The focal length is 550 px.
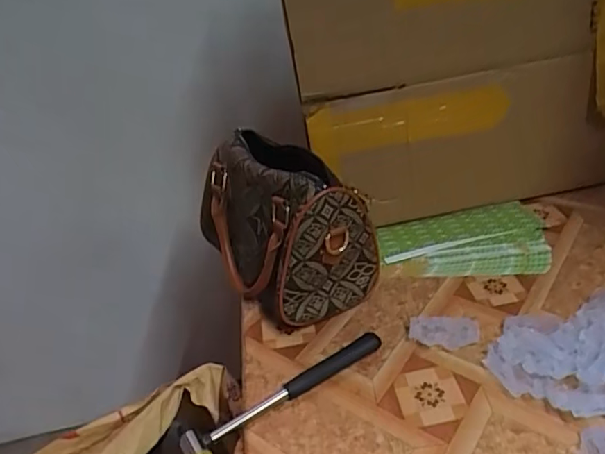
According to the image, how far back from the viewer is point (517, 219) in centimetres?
75.1

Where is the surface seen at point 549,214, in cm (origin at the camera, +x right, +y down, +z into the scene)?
(34.9, -1.8, 75.5)

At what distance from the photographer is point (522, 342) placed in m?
0.516

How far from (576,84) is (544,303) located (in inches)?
12.44

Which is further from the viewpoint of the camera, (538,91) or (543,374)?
(538,91)

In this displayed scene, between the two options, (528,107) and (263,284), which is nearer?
(263,284)

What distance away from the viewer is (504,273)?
0.651 m

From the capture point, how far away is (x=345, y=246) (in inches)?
23.16

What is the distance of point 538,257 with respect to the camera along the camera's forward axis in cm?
66.6

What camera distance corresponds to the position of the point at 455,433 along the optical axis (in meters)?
0.460

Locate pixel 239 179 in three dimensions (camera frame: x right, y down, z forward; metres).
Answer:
(-0.074, -0.056, 0.656)

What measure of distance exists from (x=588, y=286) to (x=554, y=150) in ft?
0.821

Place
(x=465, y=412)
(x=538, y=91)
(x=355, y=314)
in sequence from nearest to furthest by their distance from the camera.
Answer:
(x=465, y=412) < (x=355, y=314) < (x=538, y=91)

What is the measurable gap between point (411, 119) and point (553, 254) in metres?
0.251

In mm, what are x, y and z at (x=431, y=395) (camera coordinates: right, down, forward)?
(120, 156, 502)

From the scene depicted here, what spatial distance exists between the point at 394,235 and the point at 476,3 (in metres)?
0.364

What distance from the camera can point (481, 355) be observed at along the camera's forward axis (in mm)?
537

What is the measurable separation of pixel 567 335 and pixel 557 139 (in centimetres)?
36.3

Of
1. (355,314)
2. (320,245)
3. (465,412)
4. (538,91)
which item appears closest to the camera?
(465,412)

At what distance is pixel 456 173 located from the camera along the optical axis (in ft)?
2.596

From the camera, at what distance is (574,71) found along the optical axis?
704 mm

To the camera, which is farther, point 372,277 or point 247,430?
point 372,277

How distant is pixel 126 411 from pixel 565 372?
51.7cm
